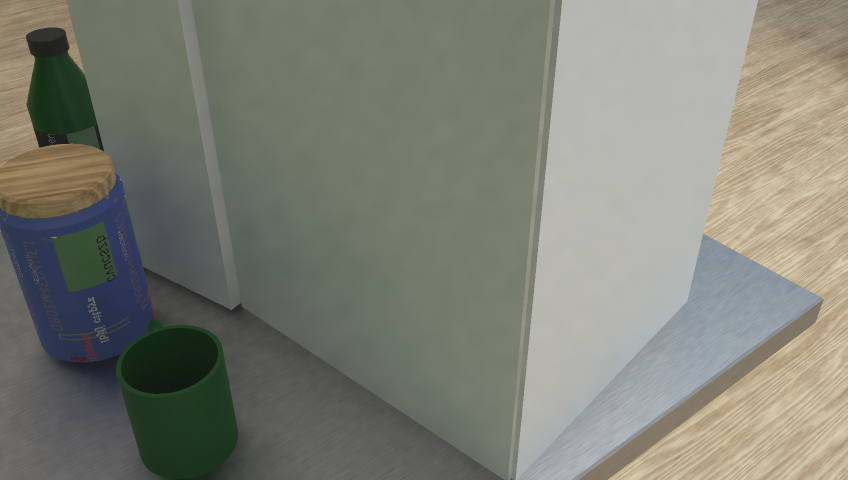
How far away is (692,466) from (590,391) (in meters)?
0.852

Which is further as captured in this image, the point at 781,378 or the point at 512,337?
the point at 781,378

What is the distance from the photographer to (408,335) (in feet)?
1.791

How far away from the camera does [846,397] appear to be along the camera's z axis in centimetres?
146.6

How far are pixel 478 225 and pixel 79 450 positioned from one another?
321 mm

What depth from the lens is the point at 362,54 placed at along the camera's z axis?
1.491 ft

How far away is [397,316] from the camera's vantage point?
545mm

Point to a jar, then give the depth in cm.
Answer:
[74, 251], 57.2 cm

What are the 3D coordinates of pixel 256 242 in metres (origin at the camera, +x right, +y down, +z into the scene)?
(-0.124, 0.002, 0.624)

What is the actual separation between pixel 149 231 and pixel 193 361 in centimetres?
16.5

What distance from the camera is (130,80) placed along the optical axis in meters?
0.602

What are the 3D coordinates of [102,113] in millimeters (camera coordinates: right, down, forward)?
(-246, -97, 644)

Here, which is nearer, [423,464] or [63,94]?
[423,464]

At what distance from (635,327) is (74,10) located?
462 millimetres

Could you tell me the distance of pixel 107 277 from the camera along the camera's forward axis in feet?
1.961

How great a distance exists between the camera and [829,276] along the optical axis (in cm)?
174.3

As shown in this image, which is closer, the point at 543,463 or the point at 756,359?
the point at 543,463

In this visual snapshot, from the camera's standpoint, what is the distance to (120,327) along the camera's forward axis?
2.049ft
